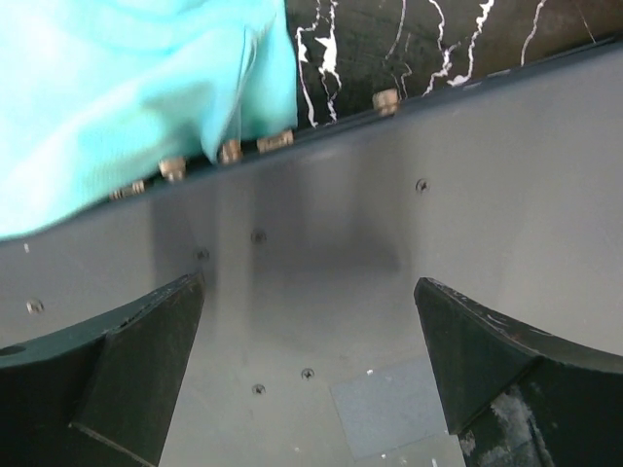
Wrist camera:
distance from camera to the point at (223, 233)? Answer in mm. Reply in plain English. From the look of it, the point at (223, 233) is 149mm from the camera.
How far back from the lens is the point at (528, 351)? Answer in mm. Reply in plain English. From the lens, the point at (528, 351) is about 78mm away.
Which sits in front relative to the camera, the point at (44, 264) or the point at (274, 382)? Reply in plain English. When the point at (44, 264) and the point at (274, 382) are compared by distance to the camera, the closer is the point at (44, 264).
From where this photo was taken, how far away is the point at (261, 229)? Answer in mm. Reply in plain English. Relative to the camera, the point at (261, 229) sits at a depth of 150mm.
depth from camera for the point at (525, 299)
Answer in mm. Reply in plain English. In this image, the depth of the point at (525, 299) is roughly 170mm.
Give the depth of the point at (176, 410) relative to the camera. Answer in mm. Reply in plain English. The range from the camera to the point at (176, 410) is 170mm.
